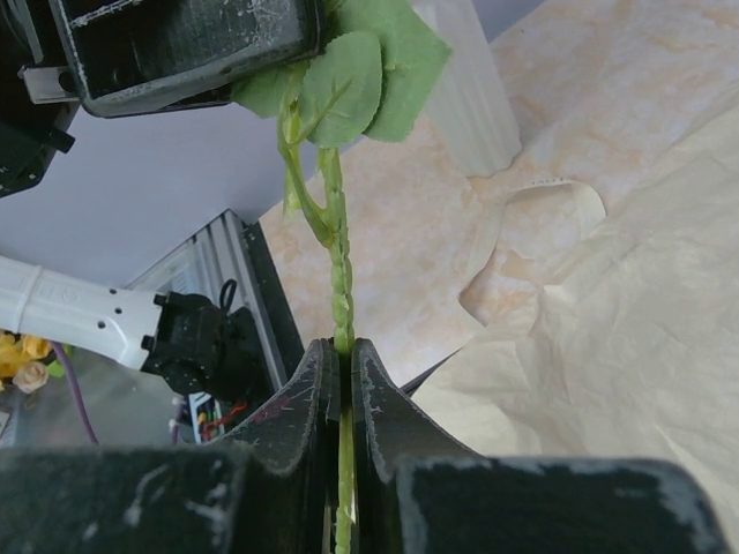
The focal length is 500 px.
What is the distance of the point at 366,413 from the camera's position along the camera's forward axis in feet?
0.291

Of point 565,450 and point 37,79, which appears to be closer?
point 37,79

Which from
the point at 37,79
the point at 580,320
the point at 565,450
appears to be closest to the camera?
the point at 37,79

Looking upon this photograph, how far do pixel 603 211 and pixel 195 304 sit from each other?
41.1cm

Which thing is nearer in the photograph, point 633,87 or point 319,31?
point 319,31

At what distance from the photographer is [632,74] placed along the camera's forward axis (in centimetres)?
54.5

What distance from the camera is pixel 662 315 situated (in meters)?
0.408

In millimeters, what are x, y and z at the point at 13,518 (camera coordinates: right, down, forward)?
(-22, 15, 30)

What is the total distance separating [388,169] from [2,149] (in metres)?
0.473

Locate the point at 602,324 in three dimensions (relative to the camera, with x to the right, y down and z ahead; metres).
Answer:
(0.197, 0.041, 0.426)

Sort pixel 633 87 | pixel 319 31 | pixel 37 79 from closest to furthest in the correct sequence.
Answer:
pixel 319 31 < pixel 37 79 < pixel 633 87

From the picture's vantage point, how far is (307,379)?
4.23 inches

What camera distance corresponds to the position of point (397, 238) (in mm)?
591

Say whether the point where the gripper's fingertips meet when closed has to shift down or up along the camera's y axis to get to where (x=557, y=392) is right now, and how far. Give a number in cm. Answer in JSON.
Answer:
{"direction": "down", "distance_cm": 7.2}

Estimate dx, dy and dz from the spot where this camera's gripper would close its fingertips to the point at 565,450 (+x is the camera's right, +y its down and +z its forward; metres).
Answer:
(0.151, 0.106, 0.219)

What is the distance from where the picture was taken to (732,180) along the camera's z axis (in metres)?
0.435

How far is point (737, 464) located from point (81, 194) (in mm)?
779

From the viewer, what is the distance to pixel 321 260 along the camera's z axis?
636 mm

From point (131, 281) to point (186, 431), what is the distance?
0.337 metres

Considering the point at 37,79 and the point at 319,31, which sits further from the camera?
the point at 37,79

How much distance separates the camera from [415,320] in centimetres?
52.3

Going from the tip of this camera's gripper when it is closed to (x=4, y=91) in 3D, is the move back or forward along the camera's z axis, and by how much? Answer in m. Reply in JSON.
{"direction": "forward", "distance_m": 0.077}

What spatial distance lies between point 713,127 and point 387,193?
34.5 cm

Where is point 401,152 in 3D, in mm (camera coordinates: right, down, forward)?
(41, -164, 663)

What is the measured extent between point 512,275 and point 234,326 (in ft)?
1.109

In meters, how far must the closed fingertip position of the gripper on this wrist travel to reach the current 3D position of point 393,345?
0.378

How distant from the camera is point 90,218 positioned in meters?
0.716
